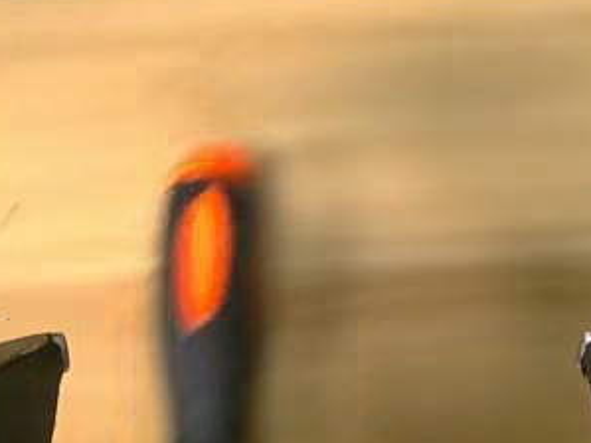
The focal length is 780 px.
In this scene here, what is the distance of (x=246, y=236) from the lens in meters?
0.193

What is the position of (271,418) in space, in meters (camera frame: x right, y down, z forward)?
(-0.006, 0.047, 0.183)

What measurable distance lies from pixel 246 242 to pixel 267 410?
4.1 centimetres

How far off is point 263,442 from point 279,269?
0.145ft

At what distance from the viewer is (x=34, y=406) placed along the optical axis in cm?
9.1

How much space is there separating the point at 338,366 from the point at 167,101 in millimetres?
93

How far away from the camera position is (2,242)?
21.0cm

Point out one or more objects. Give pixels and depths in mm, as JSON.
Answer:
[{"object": "screwdriver", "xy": [204, 347], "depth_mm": 177}]

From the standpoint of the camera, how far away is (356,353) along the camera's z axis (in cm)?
18.9

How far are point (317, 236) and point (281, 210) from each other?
0.040 feet

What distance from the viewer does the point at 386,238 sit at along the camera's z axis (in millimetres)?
203

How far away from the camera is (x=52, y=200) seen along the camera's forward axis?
8.45 inches

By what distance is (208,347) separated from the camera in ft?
0.583

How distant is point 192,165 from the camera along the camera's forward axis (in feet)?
0.648

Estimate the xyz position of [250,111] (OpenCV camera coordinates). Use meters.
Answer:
(-0.013, -0.031, 0.224)
